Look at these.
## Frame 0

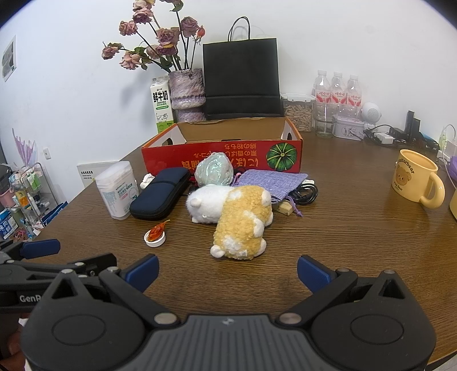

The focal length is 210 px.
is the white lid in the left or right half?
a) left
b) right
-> a) left
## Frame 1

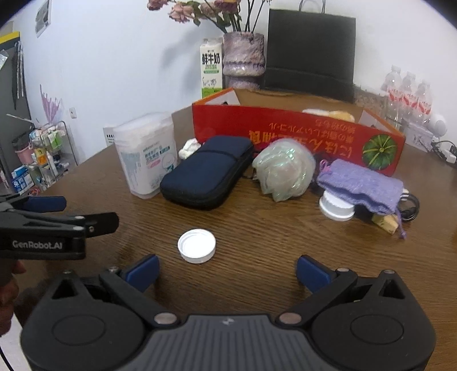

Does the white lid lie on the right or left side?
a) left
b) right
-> b) right
